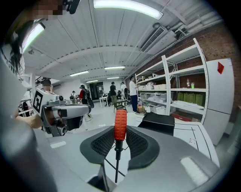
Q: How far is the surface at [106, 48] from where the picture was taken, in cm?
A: around 179.2 centimeters
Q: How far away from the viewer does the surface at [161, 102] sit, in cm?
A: around 157.0 centimeters
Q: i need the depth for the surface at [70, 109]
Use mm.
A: around 108 millimeters
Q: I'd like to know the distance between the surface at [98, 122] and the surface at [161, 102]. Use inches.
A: around 96.3 inches
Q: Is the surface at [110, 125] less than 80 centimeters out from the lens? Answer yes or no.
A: no
